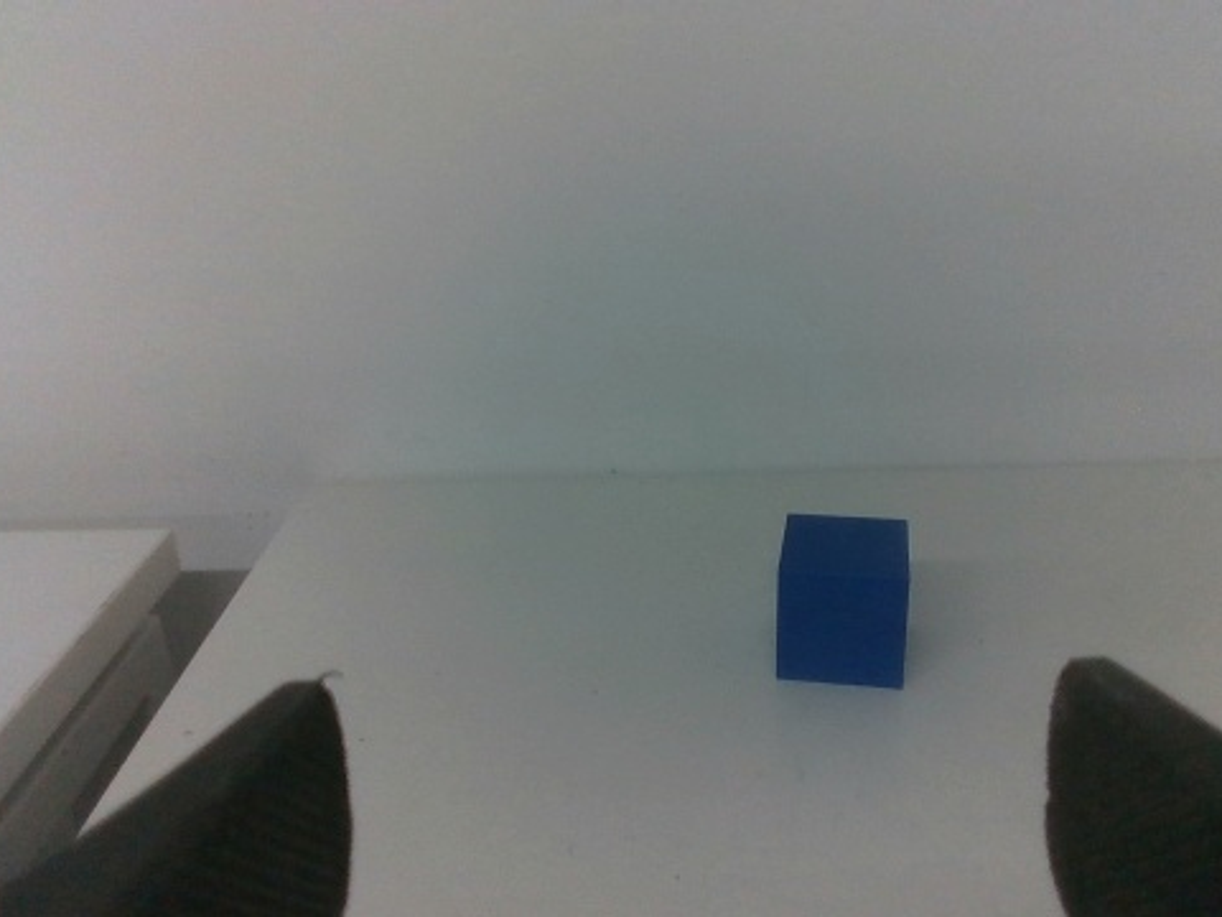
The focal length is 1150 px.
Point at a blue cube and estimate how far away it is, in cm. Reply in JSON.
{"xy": [843, 564], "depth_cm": 45.2}
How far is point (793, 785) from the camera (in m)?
0.408
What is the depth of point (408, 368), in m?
0.622
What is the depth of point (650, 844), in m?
0.386
